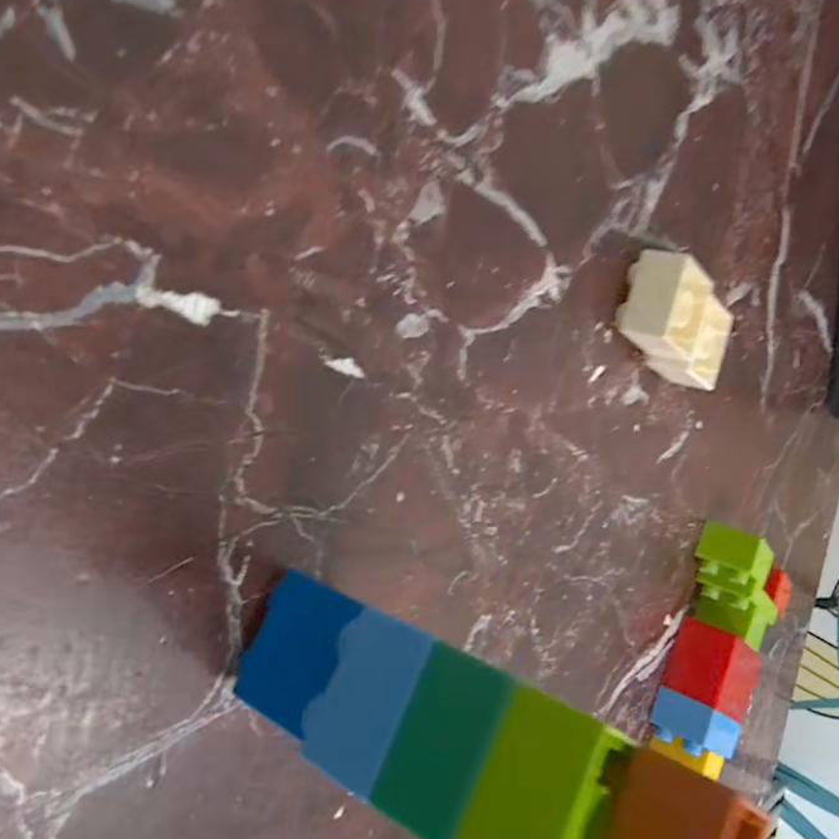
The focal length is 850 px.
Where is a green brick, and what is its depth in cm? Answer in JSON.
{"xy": [538, 801], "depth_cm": 14.4}
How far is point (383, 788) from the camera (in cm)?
16.0
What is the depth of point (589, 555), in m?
0.361
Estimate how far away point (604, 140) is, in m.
0.300
